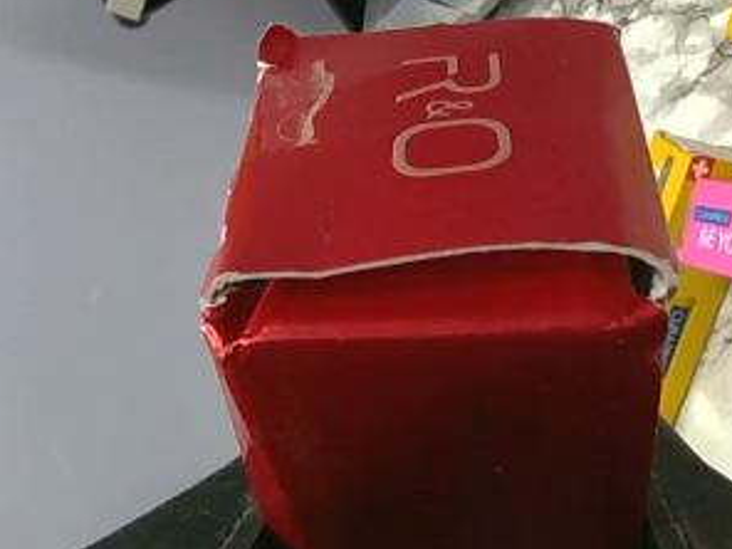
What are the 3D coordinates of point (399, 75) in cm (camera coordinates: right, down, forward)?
(0.4, -2.0, 9.9)

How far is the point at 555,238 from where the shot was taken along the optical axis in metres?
0.07

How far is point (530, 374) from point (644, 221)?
0.051 feet

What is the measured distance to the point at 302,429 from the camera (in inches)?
3.07

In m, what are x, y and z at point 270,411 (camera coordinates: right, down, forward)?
(-0.007, 0.011, 0.077)

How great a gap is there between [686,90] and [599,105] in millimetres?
359

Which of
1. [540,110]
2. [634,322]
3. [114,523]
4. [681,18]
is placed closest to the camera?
[634,322]

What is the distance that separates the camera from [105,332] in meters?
0.80

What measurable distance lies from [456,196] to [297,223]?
1.3cm

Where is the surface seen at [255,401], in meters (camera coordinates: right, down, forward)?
(-0.008, 0.010, 0.076)

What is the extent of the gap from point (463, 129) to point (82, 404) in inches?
29.56

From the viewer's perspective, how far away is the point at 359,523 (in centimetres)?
8.4

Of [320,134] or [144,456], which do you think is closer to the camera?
[320,134]

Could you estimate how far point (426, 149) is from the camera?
86 mm

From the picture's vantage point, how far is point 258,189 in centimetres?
8.5

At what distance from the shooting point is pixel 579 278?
0.237 feet

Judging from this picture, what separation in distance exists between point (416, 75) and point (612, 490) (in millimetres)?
45

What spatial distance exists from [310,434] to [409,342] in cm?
1.3

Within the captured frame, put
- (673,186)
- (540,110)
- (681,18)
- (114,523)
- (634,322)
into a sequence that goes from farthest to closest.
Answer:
(114,523), (681,18), (673,186), (540,110), (634,322)

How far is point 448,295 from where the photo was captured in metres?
0.07

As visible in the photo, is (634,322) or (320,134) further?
(320,134)

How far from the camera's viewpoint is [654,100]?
1.462 ft

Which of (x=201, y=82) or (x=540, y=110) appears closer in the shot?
(x=540, y=110)
